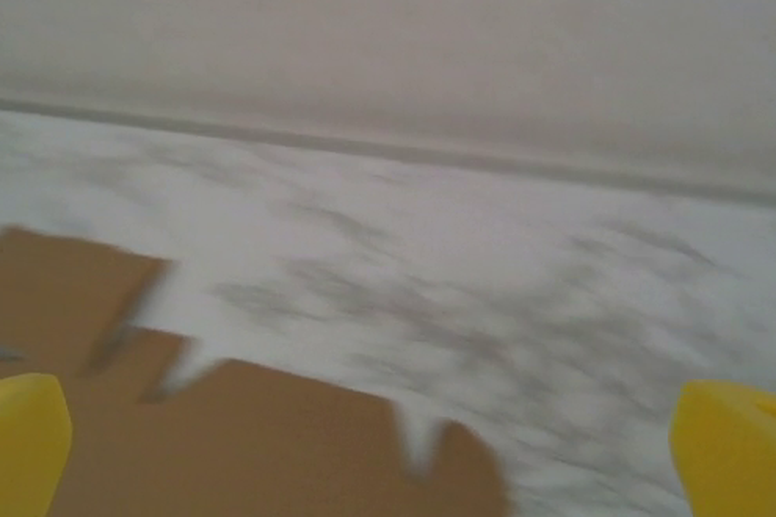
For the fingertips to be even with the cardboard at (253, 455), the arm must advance 17.2 cm.
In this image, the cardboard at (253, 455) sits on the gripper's left.
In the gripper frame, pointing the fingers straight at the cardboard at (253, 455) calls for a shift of 6.5 cm to the left and 21.2 cm down.
